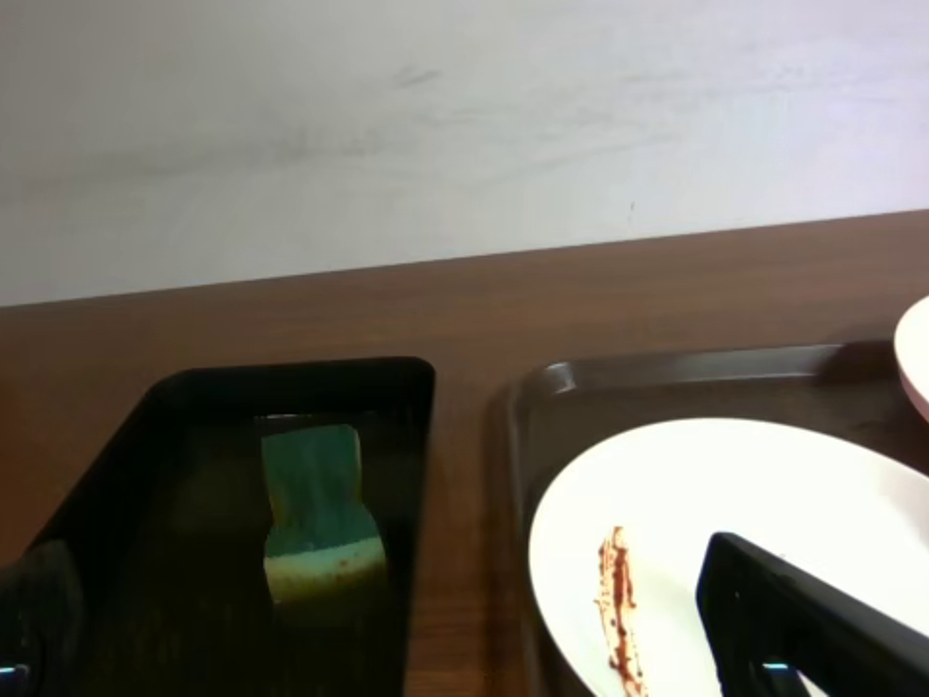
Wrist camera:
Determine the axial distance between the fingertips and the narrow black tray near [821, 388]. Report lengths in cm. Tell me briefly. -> 25.1 centimetres.
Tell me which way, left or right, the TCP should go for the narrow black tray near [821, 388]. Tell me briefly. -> Right, I think.
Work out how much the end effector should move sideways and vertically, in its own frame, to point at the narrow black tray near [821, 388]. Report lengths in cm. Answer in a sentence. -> Move the gripper 25.2 centimetres to the right and 11.1 centimetres down.
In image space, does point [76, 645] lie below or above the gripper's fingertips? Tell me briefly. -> Point [76, 645] appears below the gripper's fingertips in the photo.
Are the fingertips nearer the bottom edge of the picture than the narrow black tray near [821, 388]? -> Yes.
